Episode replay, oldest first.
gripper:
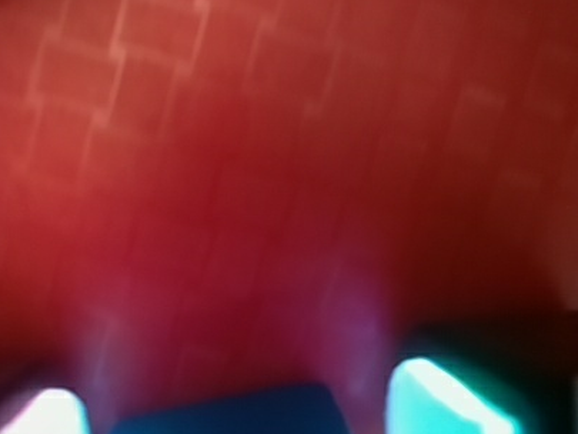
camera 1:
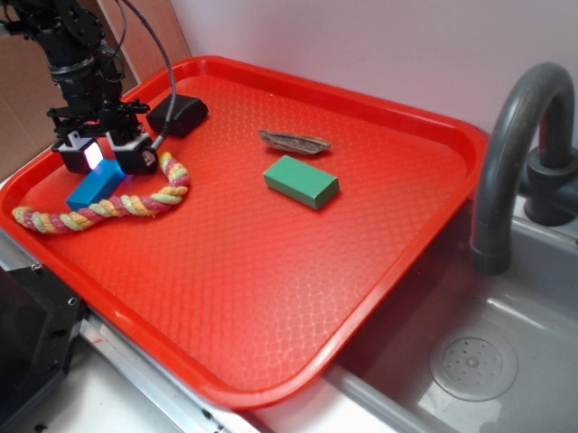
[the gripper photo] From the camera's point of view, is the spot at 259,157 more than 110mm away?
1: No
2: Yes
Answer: 1
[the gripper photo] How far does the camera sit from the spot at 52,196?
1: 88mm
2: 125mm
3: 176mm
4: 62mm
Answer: 4
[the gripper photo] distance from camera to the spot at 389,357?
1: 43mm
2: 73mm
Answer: 2
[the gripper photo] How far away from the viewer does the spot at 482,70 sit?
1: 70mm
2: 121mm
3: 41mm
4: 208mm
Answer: 1
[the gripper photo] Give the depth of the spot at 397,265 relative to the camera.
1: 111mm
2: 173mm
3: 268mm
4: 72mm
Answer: 4
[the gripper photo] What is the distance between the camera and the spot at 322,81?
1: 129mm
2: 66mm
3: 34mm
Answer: 2
